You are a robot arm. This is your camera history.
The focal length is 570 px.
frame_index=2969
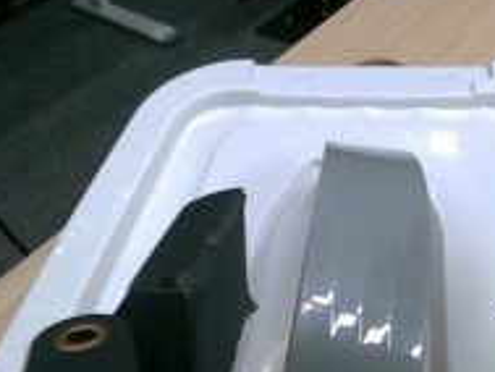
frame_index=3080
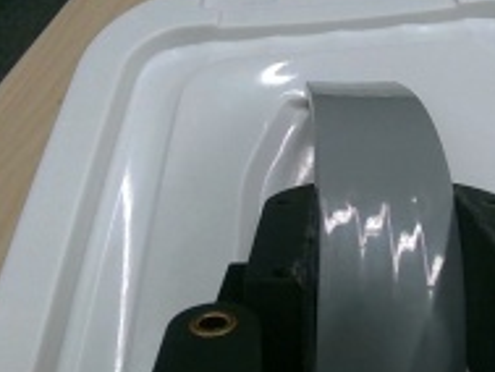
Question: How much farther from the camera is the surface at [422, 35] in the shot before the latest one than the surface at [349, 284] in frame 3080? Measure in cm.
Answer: 38.2

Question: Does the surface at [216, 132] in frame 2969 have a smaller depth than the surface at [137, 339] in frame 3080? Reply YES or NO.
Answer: NO

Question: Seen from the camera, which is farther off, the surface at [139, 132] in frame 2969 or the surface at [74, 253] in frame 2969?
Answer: surface at [139, 132] in frame 2969

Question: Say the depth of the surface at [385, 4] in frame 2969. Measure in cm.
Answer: 51.4

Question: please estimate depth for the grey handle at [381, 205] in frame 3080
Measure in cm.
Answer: 9.1

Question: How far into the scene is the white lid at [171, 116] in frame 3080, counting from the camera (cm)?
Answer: 22.1

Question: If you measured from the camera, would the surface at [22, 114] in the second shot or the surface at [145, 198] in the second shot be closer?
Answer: surface at [145, 198] in the second shot

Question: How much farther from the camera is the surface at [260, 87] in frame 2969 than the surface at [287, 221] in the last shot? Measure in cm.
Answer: 12.4

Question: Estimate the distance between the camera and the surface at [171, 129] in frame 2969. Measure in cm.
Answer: 21.1

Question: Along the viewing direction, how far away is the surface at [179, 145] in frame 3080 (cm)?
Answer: 21.4

